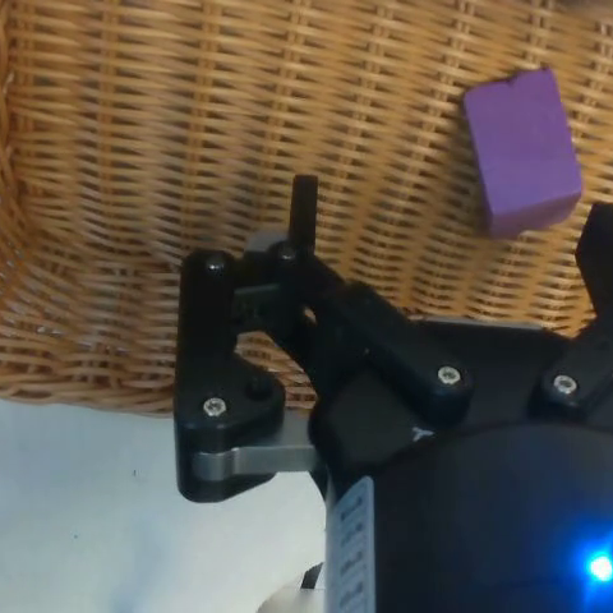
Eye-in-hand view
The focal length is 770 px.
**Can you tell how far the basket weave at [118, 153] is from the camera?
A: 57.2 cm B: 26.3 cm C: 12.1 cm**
B

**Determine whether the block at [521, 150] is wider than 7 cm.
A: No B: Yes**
A

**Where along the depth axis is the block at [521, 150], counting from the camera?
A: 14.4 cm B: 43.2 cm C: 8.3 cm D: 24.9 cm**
D

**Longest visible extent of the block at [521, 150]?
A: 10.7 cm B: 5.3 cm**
B

